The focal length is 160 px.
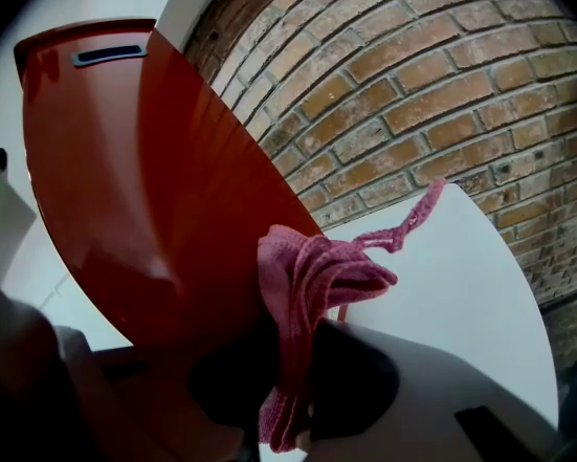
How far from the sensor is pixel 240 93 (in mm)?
323

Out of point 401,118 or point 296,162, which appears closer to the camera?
point 401,118

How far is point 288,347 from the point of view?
0.277ft

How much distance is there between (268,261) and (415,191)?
1.158ft

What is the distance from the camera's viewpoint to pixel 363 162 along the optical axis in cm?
30.4

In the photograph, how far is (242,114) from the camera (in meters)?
0.357

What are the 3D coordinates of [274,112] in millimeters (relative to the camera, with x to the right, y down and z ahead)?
(-35, -277, 322)

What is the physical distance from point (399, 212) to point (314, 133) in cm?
25.9

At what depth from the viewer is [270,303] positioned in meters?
0.099

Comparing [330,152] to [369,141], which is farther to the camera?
[330,152]

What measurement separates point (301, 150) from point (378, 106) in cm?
19.2

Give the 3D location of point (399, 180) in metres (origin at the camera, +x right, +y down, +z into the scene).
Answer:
(0.237, -0.110, 0.286)

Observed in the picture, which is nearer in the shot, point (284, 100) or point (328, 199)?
point (284, 100)

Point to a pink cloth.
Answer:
[316, 279]

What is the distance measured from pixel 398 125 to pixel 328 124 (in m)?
0.141

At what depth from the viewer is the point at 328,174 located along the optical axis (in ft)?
1.176

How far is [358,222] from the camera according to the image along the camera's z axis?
38.3 centimetres

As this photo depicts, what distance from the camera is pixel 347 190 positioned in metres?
0.360
